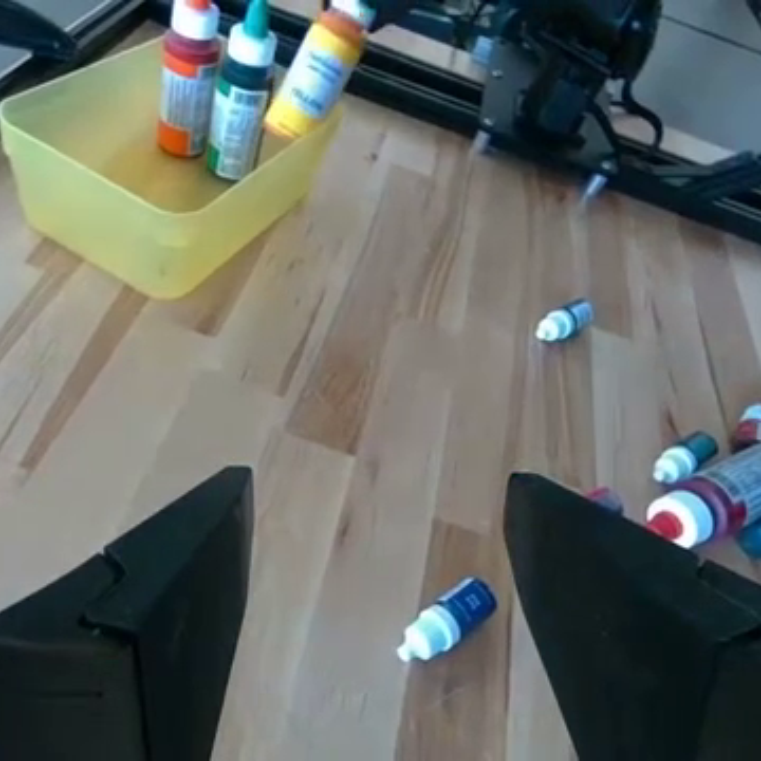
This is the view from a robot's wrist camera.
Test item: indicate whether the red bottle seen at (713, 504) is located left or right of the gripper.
Right
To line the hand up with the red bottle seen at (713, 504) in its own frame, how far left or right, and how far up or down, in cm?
18.4 centimeters right / 11.9 centimeters down
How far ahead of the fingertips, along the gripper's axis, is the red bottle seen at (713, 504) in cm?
20.9 centimeters
